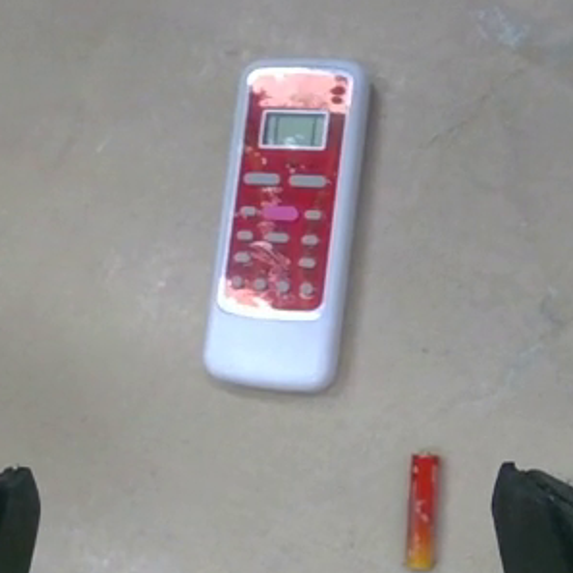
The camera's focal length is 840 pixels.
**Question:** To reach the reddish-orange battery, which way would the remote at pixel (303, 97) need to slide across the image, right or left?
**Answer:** right

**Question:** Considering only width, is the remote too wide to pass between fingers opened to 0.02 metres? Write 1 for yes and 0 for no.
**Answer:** 1

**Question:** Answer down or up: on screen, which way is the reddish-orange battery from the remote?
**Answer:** down

